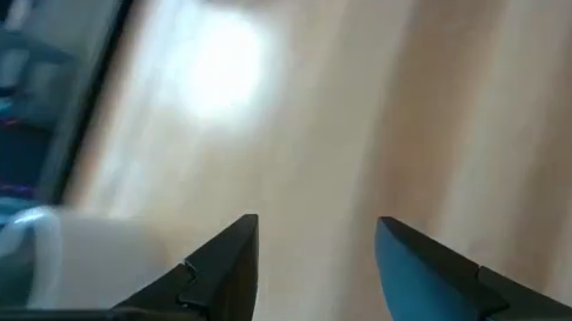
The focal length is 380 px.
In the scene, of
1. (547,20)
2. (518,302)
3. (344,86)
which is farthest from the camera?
(344,86)

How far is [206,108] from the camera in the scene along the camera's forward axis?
1.047ft

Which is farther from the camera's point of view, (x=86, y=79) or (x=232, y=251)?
(x=86, y=79)

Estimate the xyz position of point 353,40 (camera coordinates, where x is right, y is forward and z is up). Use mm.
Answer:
(42, 239, 75)

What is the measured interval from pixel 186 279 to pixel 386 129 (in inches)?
6.54

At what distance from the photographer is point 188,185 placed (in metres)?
0.311

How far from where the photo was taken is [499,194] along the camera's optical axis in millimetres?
168

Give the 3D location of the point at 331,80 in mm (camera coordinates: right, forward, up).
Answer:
(29, 243, 51)

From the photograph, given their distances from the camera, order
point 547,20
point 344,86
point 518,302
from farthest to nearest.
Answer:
1. point 344,86
2. point 547,20
3. point 518,302

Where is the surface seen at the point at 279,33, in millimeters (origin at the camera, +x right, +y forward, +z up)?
(-5, 284, 94)

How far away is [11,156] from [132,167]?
2.830m

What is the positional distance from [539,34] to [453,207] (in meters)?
0.088

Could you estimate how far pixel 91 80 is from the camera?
41.0cm

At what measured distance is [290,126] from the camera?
25.7cm

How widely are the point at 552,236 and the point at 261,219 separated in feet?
0.527

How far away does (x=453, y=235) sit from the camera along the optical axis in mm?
176

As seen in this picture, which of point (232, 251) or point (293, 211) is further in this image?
point (293, 211)

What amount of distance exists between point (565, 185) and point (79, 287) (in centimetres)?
26.4

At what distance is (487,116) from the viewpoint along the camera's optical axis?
17.9 centimetres

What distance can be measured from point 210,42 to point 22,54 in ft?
10.230

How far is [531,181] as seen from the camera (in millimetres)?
161

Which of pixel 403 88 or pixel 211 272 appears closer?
pixel 211 272

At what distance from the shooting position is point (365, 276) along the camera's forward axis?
7.81 inches
